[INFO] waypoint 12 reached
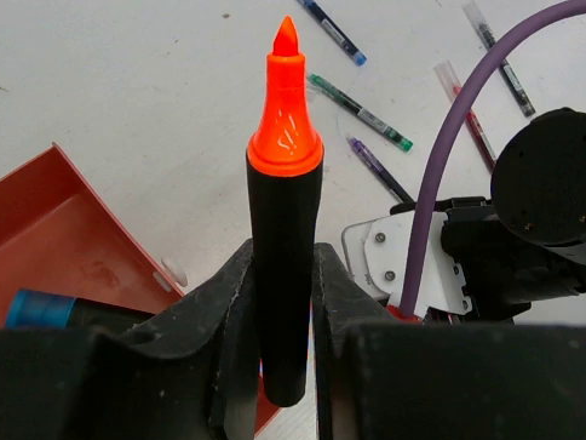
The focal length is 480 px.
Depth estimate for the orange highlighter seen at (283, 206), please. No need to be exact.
About 104mm
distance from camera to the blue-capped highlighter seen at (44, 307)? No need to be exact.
About 274mm
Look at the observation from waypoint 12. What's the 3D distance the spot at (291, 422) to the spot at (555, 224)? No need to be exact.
About 256mm
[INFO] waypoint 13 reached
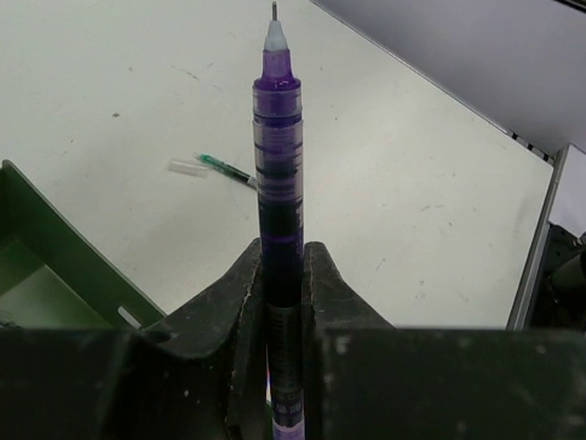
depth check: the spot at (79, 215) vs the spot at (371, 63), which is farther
The spot at (371, 63)
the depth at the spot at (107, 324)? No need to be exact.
About 266mm
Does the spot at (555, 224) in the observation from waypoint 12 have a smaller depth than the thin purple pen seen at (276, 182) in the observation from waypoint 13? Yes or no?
No
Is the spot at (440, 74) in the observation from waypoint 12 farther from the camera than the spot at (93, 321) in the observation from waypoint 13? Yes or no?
Yes
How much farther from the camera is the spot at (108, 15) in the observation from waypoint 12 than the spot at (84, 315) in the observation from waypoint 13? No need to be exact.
166mm
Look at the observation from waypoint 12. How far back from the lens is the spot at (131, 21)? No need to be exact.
About 433mm
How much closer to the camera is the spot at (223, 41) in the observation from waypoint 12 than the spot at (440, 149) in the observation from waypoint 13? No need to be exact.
204mm
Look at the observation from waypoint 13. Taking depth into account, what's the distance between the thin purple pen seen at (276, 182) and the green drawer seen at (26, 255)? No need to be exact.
About 228mm
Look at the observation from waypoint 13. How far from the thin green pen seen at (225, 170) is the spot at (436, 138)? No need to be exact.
About 312mm
